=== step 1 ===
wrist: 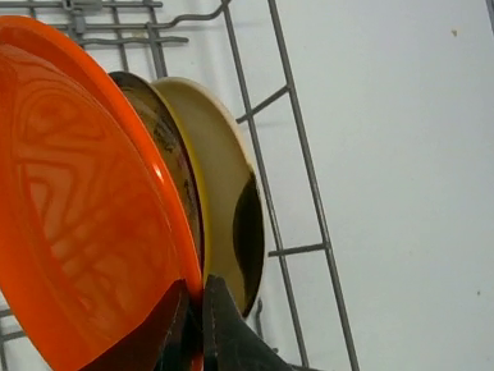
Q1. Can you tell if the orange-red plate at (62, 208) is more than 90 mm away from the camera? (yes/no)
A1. Yes

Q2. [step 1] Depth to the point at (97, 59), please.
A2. Approximately 357 mm

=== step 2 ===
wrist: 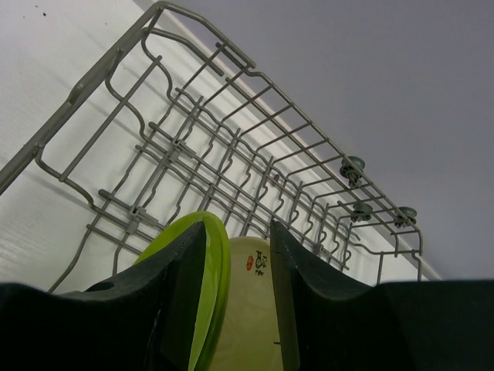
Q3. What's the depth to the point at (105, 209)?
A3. Approximately 263 mm

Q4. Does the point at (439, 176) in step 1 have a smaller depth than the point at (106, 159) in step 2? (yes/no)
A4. No

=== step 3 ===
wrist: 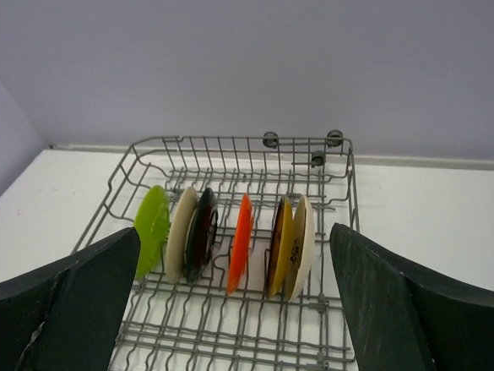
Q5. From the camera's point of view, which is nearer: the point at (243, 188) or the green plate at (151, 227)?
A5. The green plate at (151, 227)

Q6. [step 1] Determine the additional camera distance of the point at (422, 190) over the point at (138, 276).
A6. Approximately 296 mm

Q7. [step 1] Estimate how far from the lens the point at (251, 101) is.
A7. Approximately 409 mm

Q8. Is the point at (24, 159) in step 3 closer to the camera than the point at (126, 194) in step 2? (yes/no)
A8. No

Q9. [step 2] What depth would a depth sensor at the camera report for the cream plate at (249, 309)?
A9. Approximately 224 mm

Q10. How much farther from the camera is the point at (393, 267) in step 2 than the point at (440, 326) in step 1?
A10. 70 mm

